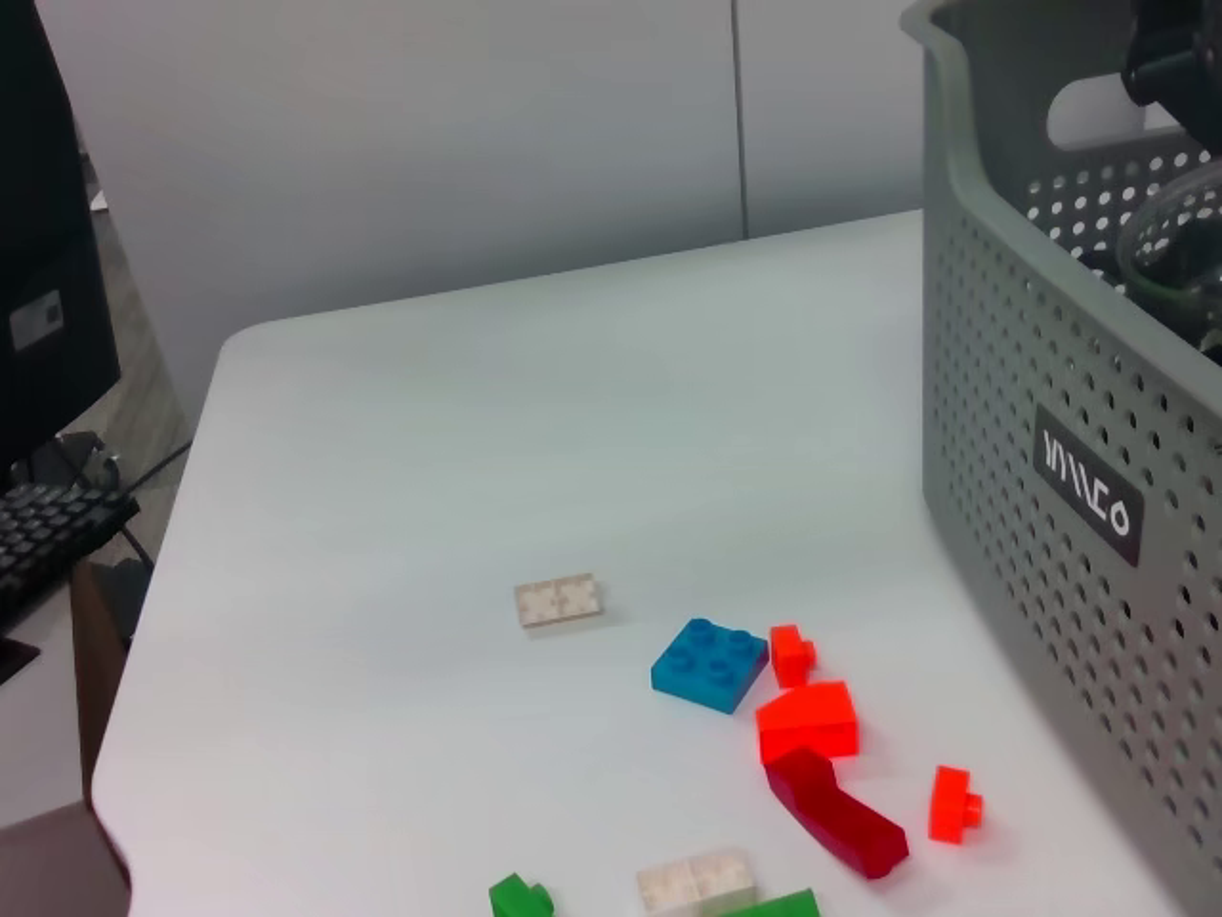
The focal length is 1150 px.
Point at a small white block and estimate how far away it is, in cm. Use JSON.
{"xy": [558, 600], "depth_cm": 45.8}
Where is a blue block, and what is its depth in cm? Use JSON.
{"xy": [711, 663], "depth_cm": 40.5}
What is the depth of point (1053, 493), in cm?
33.5
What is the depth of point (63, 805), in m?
0.676
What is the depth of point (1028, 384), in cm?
33.7
